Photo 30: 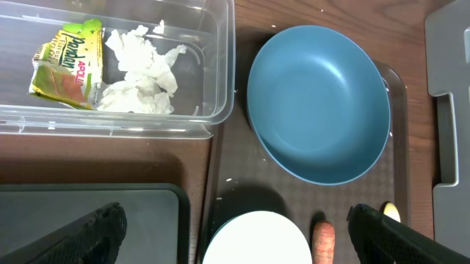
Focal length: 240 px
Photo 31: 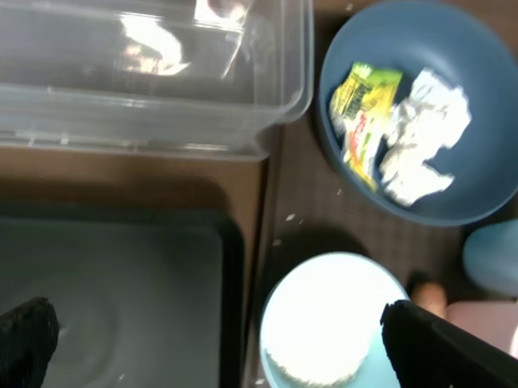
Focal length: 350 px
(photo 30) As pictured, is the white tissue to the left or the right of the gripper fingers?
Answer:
left
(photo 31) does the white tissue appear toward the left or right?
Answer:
right
